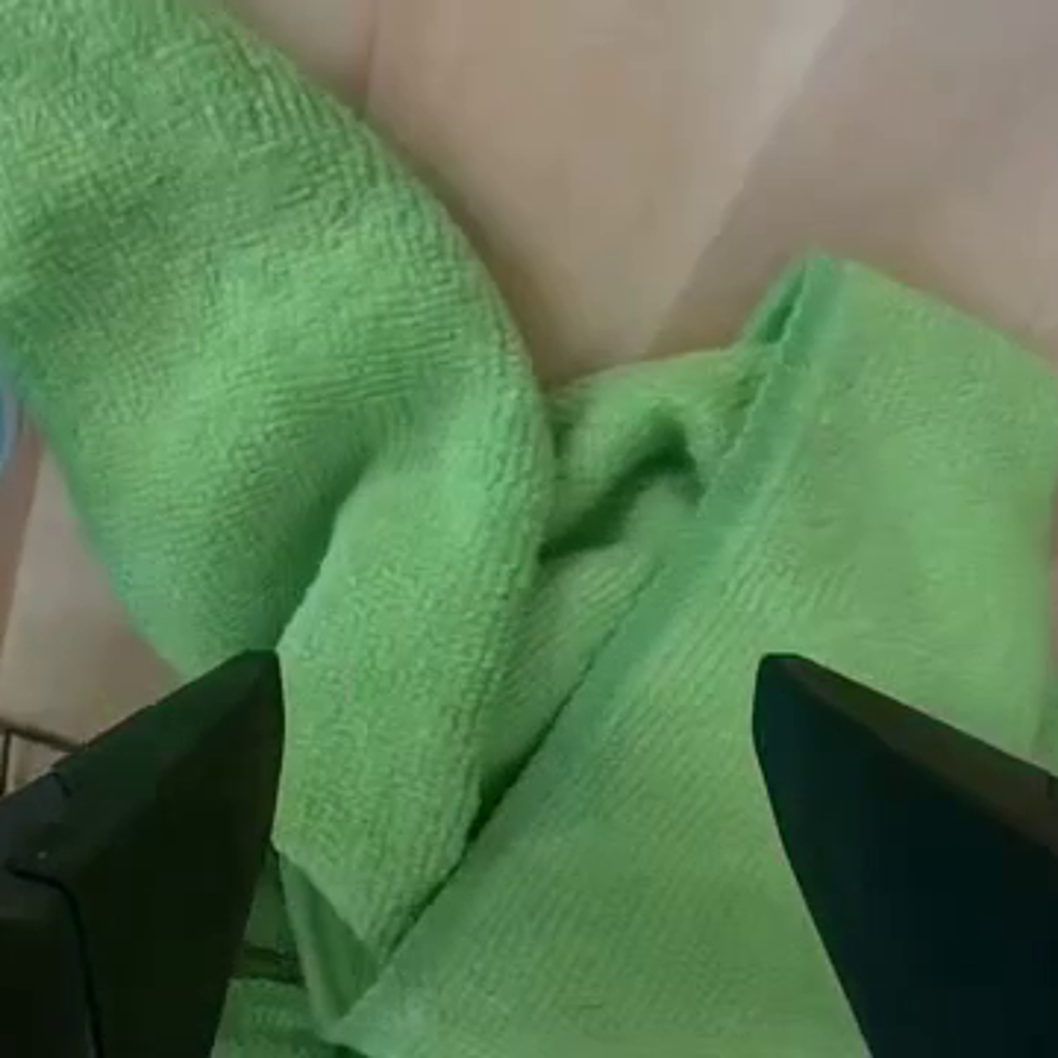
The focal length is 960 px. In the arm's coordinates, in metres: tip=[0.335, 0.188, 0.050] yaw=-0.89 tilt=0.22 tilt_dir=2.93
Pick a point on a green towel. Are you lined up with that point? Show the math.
Green towel: pixel (527, 562)
Spot straight below the gripper: (550, 586)
Error right in the image ~ -0.003 m
Error up in the image ~ 0.004 m
Image right, in the arm's axes = (cos(yaw), sin(yaw)) = (cos(-0.89), sin(-0.89)) = (0.629, -0.777)
Image up, in the arm's axes = (-sin(yaw), cos(yaw)) = (0.777, 0.629)
Move = error right * image right + error up * image up = -0.003 * (0.629, -0.777) + 0.004 * (0.777, 0.629) = (0.001, 0.005) m
Goal = tip + move = (0.335, 0.188) + (0.001, 0.005) = (0.336, 0.193) m
Distance to move = sqrt(0.001**2 + 0.005**2) = 0.005 m
Lined up (within 0.02 m)? 0.005 < 0.02, so yes
